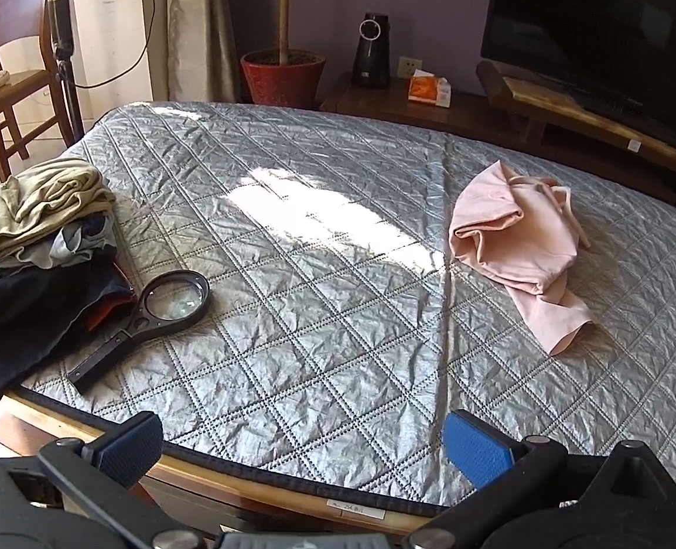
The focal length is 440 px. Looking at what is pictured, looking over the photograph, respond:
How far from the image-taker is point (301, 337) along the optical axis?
38.1 cm

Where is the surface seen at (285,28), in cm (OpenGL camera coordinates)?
(-13.7, 71.9, -111.8)

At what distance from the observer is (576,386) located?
363 millimetres

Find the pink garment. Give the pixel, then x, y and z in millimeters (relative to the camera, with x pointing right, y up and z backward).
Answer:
(522,242), at (214, 39, -472)

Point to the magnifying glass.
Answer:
(162, 313)

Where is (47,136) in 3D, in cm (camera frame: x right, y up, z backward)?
(-118.4, 60.5, -145.3)

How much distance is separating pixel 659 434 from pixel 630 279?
24.4 centimetres

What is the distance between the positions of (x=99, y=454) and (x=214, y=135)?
0.669 m

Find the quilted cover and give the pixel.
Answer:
(335, 295)

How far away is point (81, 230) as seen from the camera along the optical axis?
0.385m

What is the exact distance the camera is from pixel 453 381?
358 millimetres

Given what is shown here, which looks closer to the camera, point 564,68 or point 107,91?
point 564,68

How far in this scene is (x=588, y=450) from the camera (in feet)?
1.023

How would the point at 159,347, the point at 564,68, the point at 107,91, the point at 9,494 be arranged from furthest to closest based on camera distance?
the point at 107,91 > the point at 564,68 > the point at 159,347 > the point at 9,494

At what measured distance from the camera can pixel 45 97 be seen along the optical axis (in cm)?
134.5

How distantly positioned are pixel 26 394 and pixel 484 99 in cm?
148.2

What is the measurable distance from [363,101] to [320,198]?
2.595 feet

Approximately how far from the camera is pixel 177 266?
0.437 m

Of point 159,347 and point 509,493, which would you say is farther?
point 159,347

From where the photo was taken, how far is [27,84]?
103.7 centimetres
